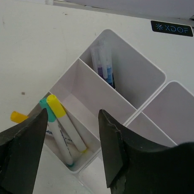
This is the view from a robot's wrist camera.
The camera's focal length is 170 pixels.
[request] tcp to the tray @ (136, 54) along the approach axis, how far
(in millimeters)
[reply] 79 millimeters
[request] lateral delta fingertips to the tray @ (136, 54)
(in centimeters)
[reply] right: 7.3 centimeters
